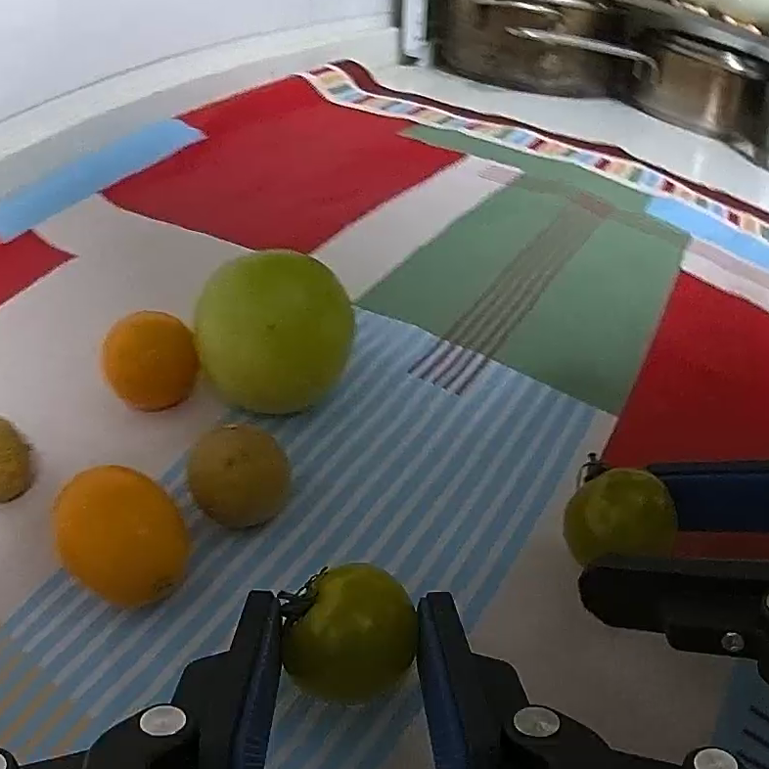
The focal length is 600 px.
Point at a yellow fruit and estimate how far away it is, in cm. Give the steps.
Position in the image: (238, 469)
Endpoints: (238, 424), (238, 528)
Span in pixels = 528 − 424 = 104 px
Actual span ≈ 2.7 cm
Distance = focal length × actual span ÷ span in pixels = 600 × 2.7 ÷ 104 = 15.6 cm
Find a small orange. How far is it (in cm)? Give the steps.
Position in the image: (146, 354)
Endpoints: (149, 311), (149, 410)
Span in pixels = 410 − 311 = 99 px
Actual span ≈ 3.2 cm
Distance = focal length × actual span ÷ span in pixels = 600 × 3.2 ÷ 99 = 19.4 cm
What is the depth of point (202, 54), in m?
0.373
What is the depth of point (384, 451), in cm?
18.0
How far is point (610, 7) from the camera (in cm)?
41.6
